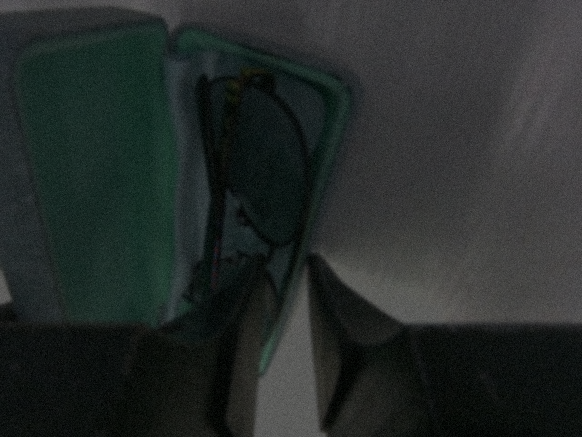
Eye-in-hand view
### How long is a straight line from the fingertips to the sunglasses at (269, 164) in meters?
roughly 0.040 meters

